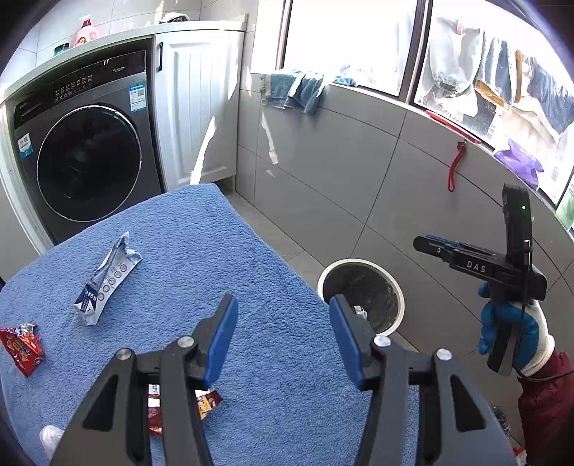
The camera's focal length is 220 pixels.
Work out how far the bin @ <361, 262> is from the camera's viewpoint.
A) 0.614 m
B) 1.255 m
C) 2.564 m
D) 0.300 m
A)
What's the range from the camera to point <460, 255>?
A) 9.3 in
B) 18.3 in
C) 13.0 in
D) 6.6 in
D)
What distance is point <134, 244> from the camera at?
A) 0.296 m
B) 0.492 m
A)
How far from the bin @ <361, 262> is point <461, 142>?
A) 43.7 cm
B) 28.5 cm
A)
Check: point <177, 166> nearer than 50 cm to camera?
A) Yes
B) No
B)
